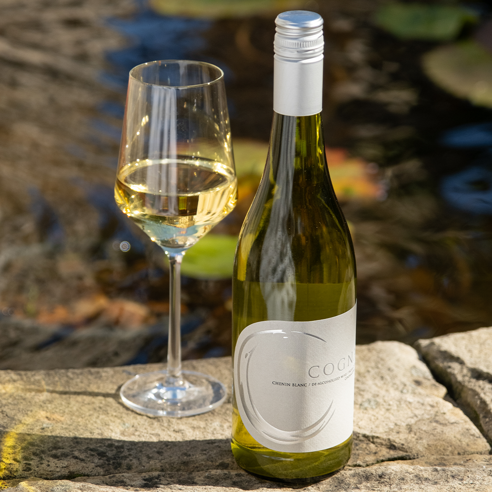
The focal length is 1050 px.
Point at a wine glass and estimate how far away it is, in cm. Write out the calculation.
Position in the image: (176, 200)
Opposite edges: (173, 414), (176, 60)
Span in the image = √((176 − 173)² + (414 − 60)²) = 354 px
Real span ≈ 23.5 cm
Distance from the camera = focal length × real span / span in the image = 1050 × 23.5 / 354 = 69.7 cm
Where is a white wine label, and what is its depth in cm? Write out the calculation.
Position in the image: (297, 382)
Opposite edges: (285, 450), (307, 322)
Span in the image = √((307 − 285)² + (450 − 322)²) = 130 px
Real span ≈ 7.8 cm
Distance from the camera = focal length × real span / span in the image = 1050 × 7.8 / 130 = 63.0 cm
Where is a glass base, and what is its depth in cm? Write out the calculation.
Position in the image: (172, 394)
Opposite edges: (119, 394), (227, 394)
Span in the image = 227 − 119 = 108 px
Real span ≈ 7.6 cm
Distance from the camera = focal length × real span / span in the image = 1050 × 7.6 / 108 = 73.9 cm
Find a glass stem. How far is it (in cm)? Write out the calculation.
Position in the image: (174, 318)
Opposite edges: (174, 381), (175, 253)
Span in the image = √((175 − 174)² + (381 − 253)²) = 128 px
Real span ≈ 9.0 cm
Distance from the camera = focal length × real span / span in the image = 1050 × 9.0 / 128 = 73.8 cm
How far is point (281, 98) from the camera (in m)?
0.609
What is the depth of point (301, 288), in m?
0.660
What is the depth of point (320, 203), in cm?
67.1
